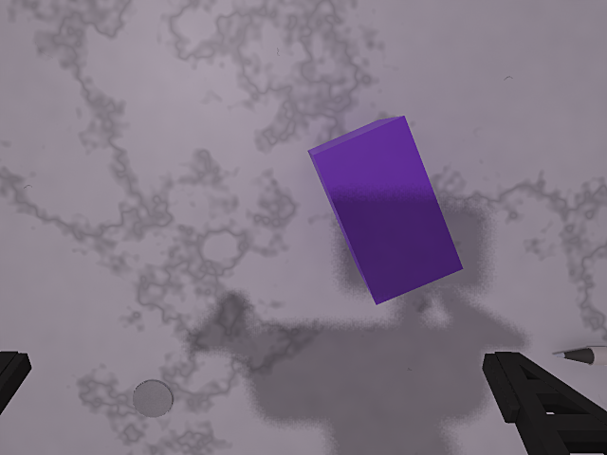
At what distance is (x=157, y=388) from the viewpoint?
278 millimetres

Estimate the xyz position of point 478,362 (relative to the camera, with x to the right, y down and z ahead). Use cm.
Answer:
(9.6, 7.5, 28.3)

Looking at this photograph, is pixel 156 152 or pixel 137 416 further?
pixel 137 416

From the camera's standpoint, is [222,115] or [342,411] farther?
[342,411]

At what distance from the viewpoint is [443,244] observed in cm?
20.8

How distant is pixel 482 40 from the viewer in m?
0.252

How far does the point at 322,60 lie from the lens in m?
0.252

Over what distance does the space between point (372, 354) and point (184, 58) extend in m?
0.182

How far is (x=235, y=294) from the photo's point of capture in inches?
10.71

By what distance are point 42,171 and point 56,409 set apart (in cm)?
13.0

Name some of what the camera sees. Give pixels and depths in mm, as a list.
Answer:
- block (386, 208): 205 mm
- coin (153, 398): 279 mm

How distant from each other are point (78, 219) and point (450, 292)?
199 mm

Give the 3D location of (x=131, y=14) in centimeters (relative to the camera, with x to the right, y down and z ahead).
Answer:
(-8.2, -10.2, 24.6)

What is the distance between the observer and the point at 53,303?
0.886 ft

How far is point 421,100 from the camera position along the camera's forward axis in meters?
0.257

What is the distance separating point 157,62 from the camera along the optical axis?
9.84 inches

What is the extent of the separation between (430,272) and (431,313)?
74 mm
